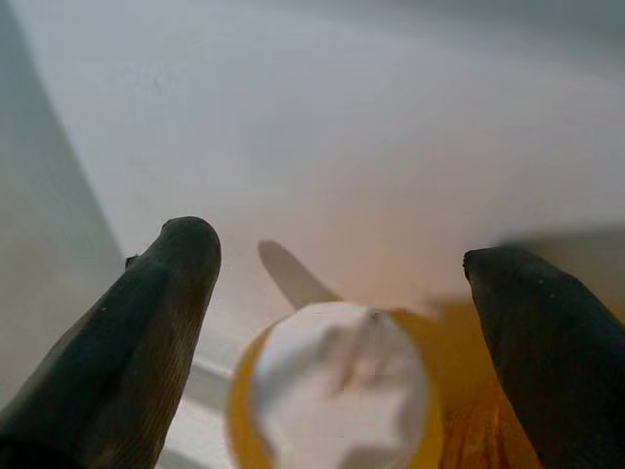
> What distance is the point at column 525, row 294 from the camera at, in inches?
3.0 in or so.
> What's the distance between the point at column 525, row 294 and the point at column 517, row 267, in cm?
Roughly 0.8 cm in a straight line.
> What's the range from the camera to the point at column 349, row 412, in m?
It's about 0.089 m away.
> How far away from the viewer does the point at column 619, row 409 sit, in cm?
Approximately 5.6 cm.
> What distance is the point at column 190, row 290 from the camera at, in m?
About 0.077 m from the camera.
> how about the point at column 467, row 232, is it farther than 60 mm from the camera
Yes
